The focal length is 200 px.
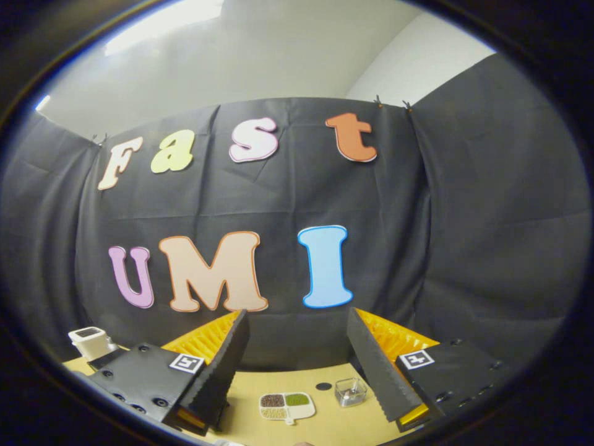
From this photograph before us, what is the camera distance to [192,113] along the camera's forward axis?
78.1 cm

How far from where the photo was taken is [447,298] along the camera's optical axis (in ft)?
1.82

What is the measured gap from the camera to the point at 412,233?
699mm

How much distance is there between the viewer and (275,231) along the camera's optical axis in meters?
0.68

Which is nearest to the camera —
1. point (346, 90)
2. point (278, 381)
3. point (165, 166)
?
point (278, 381)

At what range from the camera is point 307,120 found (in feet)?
2.54

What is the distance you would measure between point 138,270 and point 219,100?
2.21 m

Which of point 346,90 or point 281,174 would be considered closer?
point 281,174

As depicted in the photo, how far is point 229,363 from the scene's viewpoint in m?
0.08

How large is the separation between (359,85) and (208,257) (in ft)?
6.98

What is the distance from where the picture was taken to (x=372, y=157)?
2.448 ft

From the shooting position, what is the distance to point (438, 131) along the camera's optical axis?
614mm

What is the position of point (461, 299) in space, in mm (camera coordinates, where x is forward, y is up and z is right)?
(488, -302, 583)

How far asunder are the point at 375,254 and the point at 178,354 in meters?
0.70

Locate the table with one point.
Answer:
(333, 427)

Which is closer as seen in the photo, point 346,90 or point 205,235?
point 205,235

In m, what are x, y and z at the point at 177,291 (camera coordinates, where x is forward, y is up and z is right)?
(0.622, -0.286, -0.449)

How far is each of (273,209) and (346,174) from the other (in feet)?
1.01
